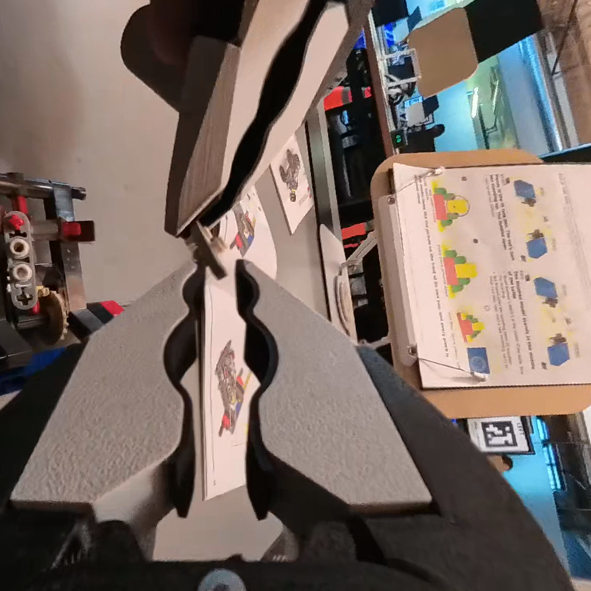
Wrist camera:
Give me the range from the camera to the spot at pixel x=588, y=185.
63.5 cm
How much distance lies between the spot at pixel x=447, y=321 and the spot at pixel x=404, y=510, point to point?
50.9 cm
Quick one: the spot at pixel x=61, y=526 nearer the lens than the spot at pixel x=338, y=221?
Yes
How far back from the lens is the spot at pixel x=404, y=510?
6.7 cm
the camera and the spot at pixel x=114, y=230 more than 10 cm apart?
Yes
How far from the camera would you say the spot at pixel x=447, y=321 is?
55.1 cm
